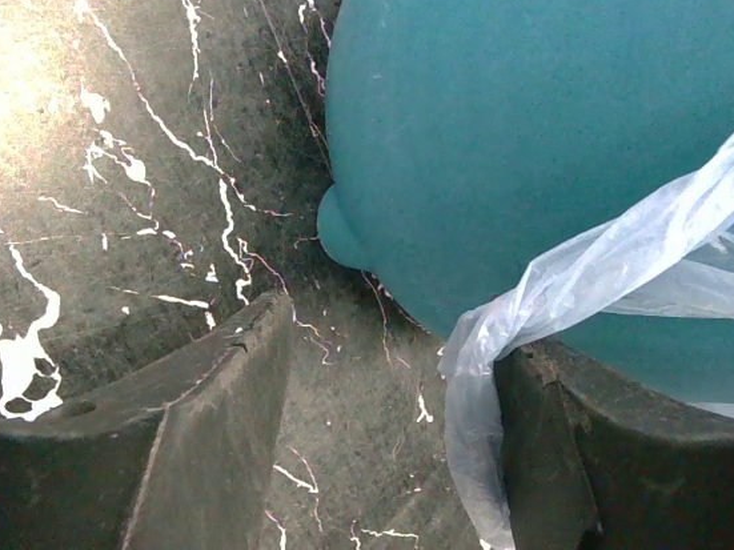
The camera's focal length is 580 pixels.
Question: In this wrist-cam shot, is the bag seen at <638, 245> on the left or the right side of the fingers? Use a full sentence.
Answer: Horizontally, the bag seen at <638, 245> is offset from the gripper to the right.

